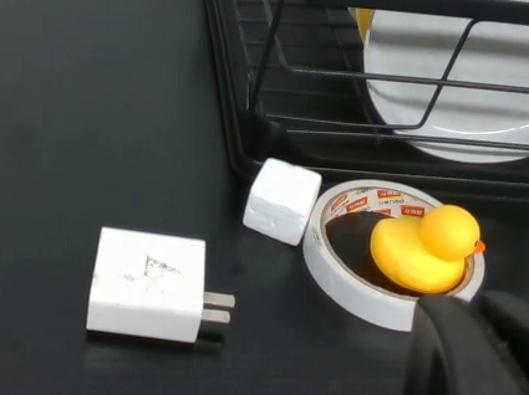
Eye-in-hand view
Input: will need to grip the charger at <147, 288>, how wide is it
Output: I'd say 5.0 cm.
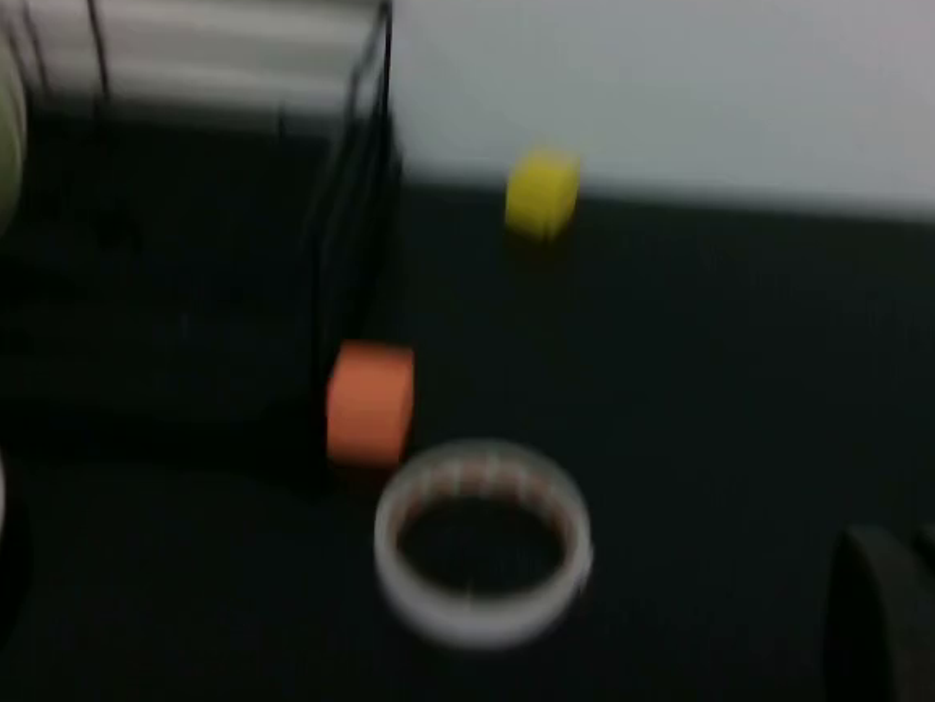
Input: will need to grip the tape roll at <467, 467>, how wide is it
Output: I'd say 9.6 cm.
